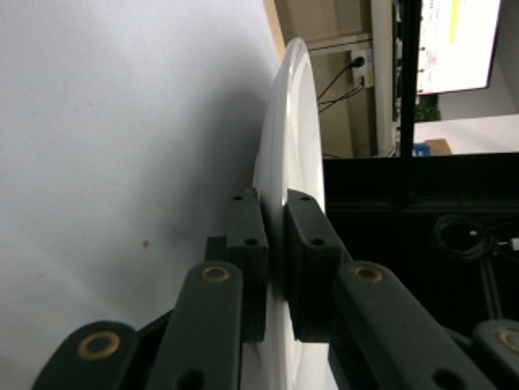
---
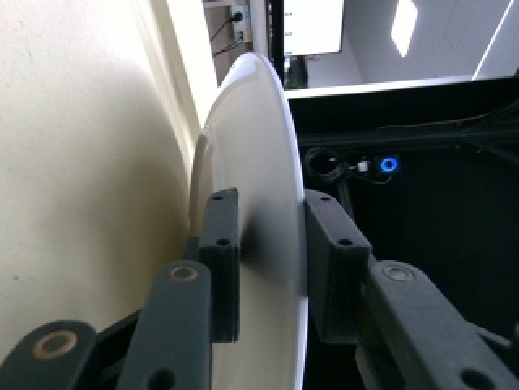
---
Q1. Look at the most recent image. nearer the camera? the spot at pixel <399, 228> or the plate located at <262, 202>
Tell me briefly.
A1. The plate located at <262, 202>, it seems.

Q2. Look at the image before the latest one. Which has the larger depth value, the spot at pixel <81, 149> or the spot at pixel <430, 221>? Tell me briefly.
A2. The spot at pixel <430, 221>, I'd say.

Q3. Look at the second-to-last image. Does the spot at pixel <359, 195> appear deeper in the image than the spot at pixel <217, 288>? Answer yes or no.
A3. Yes.

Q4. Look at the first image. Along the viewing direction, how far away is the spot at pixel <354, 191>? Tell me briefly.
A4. 141 centimetres, roughly.

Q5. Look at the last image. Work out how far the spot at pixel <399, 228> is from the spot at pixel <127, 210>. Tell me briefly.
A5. approx 154 centimetres

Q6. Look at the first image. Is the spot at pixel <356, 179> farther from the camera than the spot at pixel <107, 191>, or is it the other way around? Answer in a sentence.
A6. The spot at pixel <356, 179> is farther.

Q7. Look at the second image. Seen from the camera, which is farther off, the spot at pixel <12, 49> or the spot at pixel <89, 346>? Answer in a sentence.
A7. The spot at pixel <12, 49> is further.

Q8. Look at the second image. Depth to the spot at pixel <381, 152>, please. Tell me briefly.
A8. Looks like 154 centimetres.

